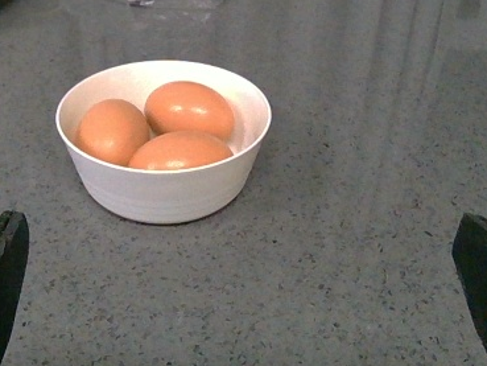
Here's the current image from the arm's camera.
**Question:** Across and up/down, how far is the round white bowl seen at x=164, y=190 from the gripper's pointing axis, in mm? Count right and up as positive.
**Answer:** [-21, -92]

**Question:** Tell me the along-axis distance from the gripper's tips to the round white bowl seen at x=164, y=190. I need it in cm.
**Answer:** 12.7

